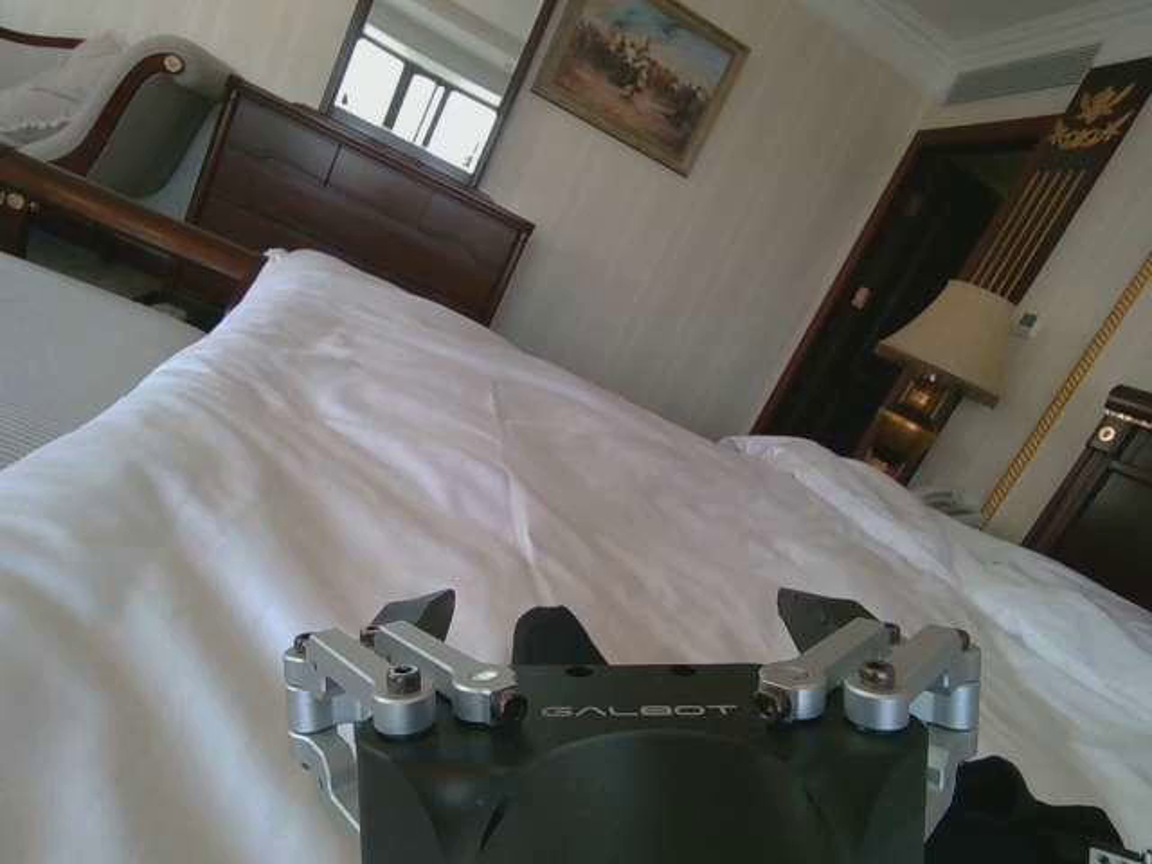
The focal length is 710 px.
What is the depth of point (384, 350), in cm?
86.5
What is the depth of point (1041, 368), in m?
2.314
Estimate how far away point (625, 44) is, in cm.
302.7
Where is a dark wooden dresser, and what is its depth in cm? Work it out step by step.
Position in the image: (290, 180)
Opposite edges: (211, 149), (508, 279)
Size in the image = sqrt((508 - 211)^2 + (279 - 149)^2) = 324 px
Physical size: about 112.4 cm
Distance from the camera = focal length * physical size / size in the image = 710 * 112.4 / 324 = 246.3 cm
